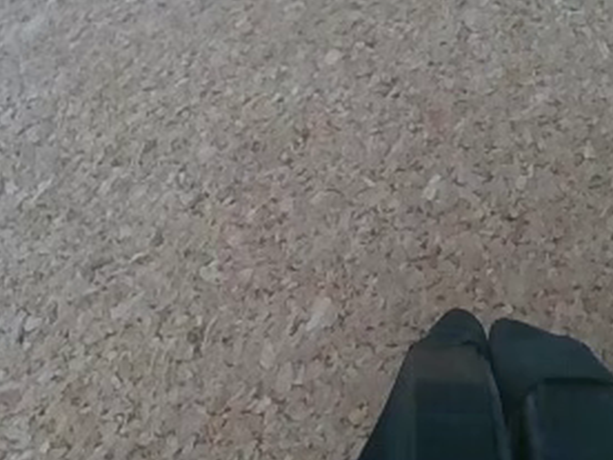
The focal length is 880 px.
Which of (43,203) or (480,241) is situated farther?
(43,203)

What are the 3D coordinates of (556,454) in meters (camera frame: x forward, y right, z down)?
(0.067, 0.020, 0.018)

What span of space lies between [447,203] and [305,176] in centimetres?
2.3

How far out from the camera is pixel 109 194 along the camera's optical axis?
14.0 cm

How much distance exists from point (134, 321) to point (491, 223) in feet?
0.166

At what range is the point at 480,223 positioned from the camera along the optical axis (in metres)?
0.119

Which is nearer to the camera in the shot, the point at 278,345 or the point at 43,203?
the point at 278,345

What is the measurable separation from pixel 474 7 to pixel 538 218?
49 millimetres

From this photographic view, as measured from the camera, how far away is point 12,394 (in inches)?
4.70

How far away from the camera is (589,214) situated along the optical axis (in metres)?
0.115

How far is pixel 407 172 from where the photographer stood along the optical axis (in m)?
0.128

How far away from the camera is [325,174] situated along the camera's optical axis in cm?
13.2

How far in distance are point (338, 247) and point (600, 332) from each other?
3.8cm

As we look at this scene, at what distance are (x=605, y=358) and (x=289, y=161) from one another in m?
0.058

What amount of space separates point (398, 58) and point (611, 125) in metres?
0.038

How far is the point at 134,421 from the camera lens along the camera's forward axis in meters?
0.112

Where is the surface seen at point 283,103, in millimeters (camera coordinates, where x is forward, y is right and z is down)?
(145, -3, -20)

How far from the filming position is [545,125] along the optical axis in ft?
0.419

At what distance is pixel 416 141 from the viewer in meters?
0.132

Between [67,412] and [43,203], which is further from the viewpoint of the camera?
[43,203]

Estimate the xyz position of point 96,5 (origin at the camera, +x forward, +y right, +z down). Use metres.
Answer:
(0.176, -0.040, -0.043)
